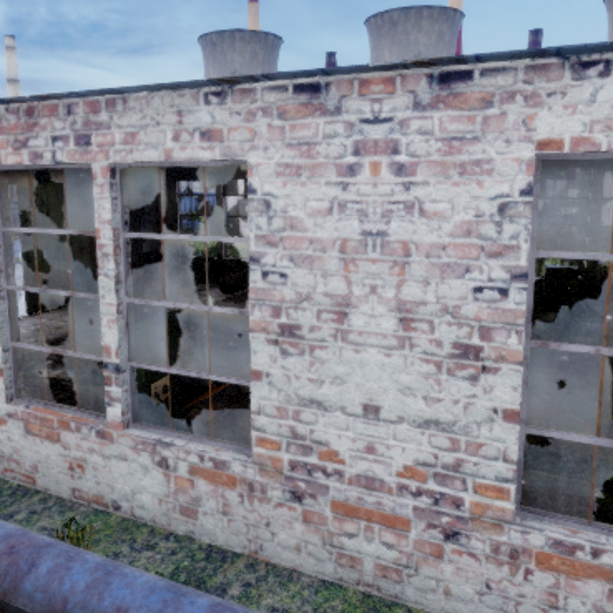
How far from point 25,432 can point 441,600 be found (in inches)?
212

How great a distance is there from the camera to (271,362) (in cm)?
548

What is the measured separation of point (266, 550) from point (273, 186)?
153 inches

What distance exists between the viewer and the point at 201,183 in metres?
67.8

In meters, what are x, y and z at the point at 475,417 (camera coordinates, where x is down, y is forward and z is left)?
(0.94, 4.85, -1.47)

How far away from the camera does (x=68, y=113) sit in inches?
225

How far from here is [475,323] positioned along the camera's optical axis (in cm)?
465

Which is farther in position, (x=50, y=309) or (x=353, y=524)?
(x=50, y=309)

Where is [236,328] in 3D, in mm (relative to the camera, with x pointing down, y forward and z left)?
(523, 14358, 1898)

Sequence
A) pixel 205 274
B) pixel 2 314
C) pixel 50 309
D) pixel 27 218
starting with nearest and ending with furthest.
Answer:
pixel 2 314 → pixel 27 218 → pixel 50 309 → pixel 205 274

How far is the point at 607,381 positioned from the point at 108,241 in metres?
9.77

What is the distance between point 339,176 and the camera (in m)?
4.78

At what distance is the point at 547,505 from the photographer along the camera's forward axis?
274 inches

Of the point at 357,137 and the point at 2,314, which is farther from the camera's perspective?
the point at 2,314

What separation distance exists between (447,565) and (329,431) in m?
1.59

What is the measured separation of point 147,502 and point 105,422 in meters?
1.07

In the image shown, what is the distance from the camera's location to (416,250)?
4.69 m

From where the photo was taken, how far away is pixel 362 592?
18.6 feet

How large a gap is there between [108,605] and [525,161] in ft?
14.6

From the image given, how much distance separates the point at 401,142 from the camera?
451 centimetres

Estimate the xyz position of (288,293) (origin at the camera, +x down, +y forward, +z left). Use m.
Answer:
(-0.15, 5.23, 0.19)

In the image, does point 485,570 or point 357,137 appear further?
point 485,570

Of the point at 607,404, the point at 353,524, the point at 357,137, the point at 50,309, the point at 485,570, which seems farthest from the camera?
the point at 50,309
